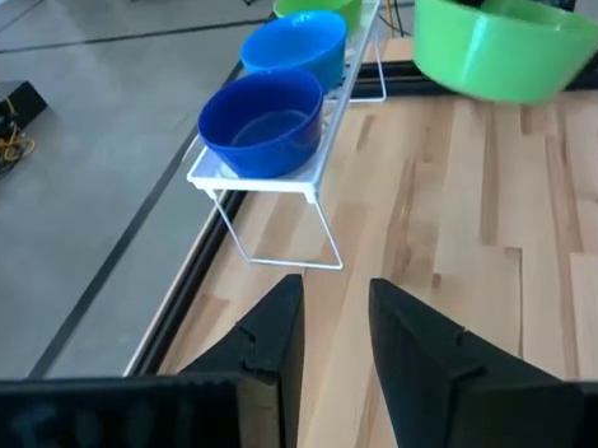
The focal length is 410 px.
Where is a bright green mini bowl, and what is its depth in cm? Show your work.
Pixel: (504, 52)
Edges: (415, 29), (582, 66)
Span in pixels = sqrt((582 - 415)^2 + (66 - 29)^2) = 171 px
Actual span ≈ 10.1 cm
Distance from the camera = focal length * actual span / span in pixels = 410 * 10.1 / 171 = 24.2 cm
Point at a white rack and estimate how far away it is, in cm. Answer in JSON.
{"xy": [213, 176], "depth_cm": 39.7}
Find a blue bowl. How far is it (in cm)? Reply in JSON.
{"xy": [261, 116], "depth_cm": 43.3}
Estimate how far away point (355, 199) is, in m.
0.543
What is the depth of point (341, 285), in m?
0.465
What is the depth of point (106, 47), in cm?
349.8
